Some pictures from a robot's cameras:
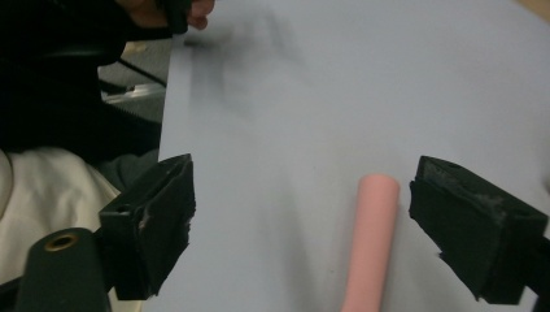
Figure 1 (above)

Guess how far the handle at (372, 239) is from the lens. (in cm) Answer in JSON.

{"value_cm": 18.0}

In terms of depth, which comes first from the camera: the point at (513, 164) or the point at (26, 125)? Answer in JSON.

{"value": "point at (513, 164)"}

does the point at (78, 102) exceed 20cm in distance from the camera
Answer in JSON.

{"value": true}

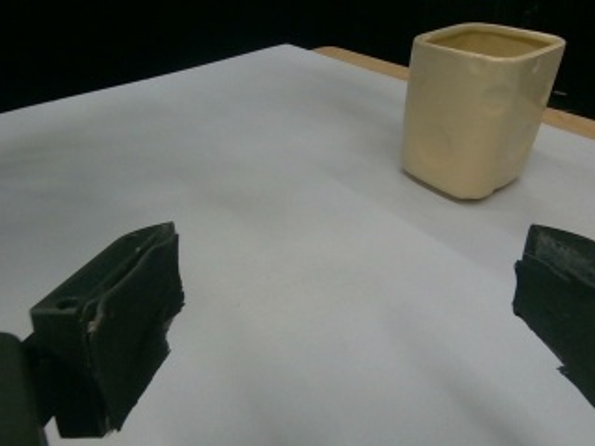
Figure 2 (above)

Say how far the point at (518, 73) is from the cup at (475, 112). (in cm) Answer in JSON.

{"value_cm": 3.2}

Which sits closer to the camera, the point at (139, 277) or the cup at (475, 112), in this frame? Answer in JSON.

{"value": "point at (139, 277)"}

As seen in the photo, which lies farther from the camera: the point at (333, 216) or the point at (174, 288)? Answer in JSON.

{"value": "point at (333, 216)"}

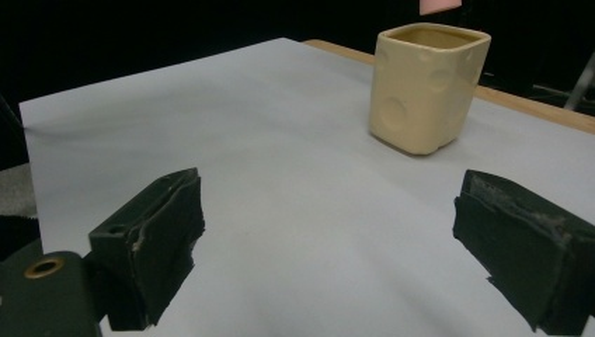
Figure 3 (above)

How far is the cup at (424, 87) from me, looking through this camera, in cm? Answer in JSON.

{"value_cm": 26.6}

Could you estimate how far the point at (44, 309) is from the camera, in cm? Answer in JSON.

{"value_cm": 5.0}

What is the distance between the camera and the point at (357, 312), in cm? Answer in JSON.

{"value_cm": 18.8}

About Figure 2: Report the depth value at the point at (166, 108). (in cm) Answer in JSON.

{"value_cm": 48.9}

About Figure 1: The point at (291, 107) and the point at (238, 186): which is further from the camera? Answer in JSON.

{"value": "point at (291, 107)"}

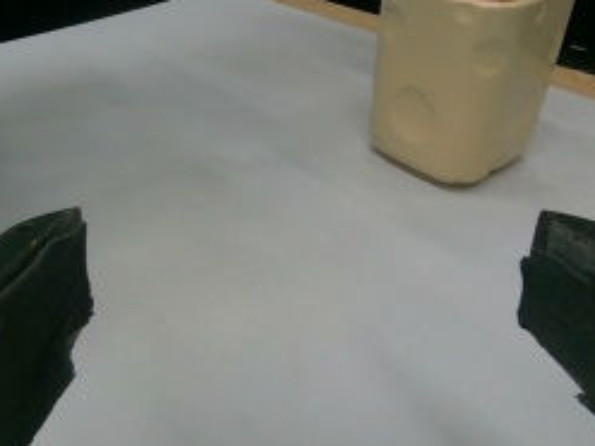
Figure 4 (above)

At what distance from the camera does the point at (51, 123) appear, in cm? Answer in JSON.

{"value_cm": 38.8}

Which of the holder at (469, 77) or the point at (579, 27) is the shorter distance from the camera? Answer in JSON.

{"value": "holder at (469, 77)"}

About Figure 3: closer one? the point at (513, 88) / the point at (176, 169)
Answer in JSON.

{"value": "point at (176, 169)"}

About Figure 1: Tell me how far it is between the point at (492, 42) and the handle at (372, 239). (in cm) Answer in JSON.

{"value_cm": 33.5}

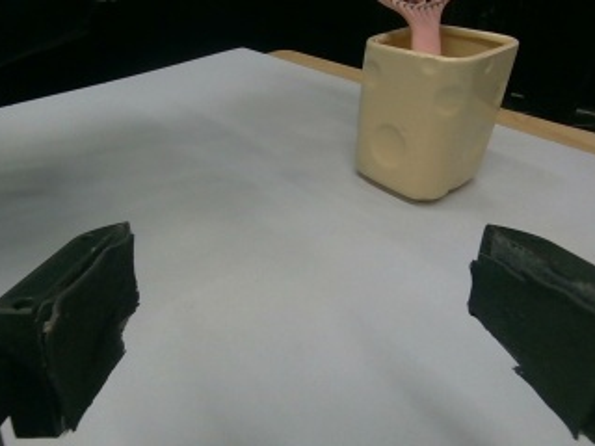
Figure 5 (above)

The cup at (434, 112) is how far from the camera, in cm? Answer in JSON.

{"value_cm": 27.0}

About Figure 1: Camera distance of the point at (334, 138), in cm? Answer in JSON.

{"value_cm": 26.9}

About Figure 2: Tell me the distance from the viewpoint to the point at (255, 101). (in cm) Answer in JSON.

{"value_cm": 49.3}

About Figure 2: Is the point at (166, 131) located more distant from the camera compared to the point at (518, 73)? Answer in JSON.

{"value": true}

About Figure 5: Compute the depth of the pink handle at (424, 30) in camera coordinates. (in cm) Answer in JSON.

{"value_cm": 30.1}

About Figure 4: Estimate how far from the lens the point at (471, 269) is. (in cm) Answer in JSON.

{"value_cm": 26.8}

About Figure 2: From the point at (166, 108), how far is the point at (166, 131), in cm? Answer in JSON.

{"value_cm": 6.5}

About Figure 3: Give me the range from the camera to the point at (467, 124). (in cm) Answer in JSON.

{"value_cm": 36.3}

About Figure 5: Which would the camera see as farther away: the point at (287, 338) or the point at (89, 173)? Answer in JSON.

{"value": "point at (89, 173)"}

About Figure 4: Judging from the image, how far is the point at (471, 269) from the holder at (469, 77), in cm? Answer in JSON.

{"value_cm": 9.8}

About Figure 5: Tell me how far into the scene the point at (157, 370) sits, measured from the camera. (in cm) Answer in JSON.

{"value_cm": 20.1}

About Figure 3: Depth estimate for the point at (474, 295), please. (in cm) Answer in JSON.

{"value_cm": 19.3}

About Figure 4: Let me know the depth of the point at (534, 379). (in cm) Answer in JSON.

{"value_cm": 21.8}

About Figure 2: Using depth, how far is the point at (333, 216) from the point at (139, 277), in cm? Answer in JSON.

{"value_cm": 23.7}

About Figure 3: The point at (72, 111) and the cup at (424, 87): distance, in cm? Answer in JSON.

{"value_cm": 46.6}

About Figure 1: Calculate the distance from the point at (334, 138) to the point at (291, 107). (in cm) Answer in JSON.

{"value_cm": 6.0}

